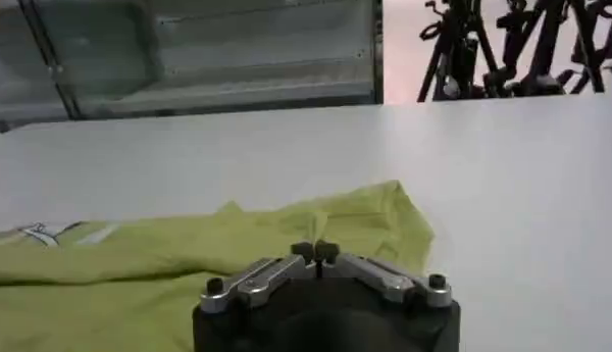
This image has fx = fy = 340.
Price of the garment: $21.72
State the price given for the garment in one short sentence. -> The garment's price is $21.72.
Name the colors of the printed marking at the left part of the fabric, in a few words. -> White and black
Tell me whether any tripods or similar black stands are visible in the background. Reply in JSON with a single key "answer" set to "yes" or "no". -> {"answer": "yes"}
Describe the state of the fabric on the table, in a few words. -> Rumpled and loosely spread
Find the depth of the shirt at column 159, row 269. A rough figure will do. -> It's 25 centimeters away.
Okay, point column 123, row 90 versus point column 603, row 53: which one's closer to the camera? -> That would be point column 603, row 53.
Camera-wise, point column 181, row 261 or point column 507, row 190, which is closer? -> Point column 181, row 261, I think.
